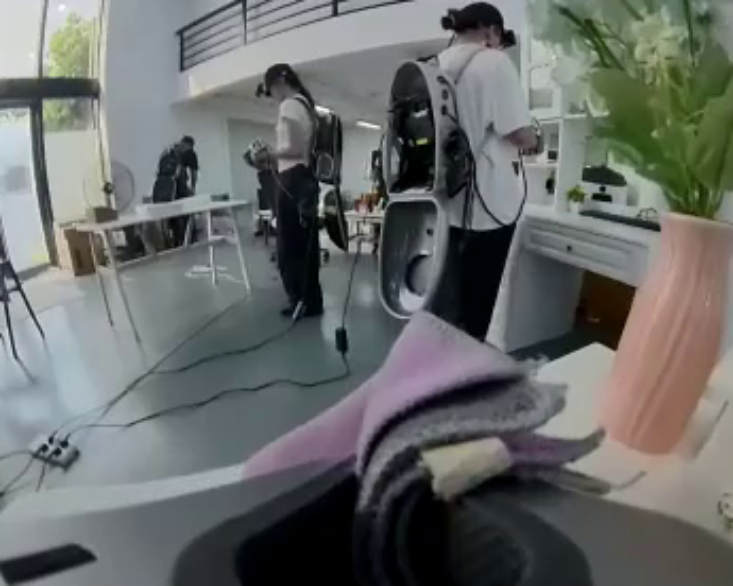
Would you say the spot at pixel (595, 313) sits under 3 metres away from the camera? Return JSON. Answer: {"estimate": true}
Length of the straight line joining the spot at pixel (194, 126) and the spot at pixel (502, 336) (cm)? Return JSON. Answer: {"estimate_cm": 533.3}
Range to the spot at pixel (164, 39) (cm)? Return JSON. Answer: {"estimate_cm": 368.3}
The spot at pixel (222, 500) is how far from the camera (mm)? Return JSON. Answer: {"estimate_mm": 68}
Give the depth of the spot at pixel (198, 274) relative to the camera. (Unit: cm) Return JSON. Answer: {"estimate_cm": 311.4}
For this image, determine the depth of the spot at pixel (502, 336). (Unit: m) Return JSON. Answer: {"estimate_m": 1.618}
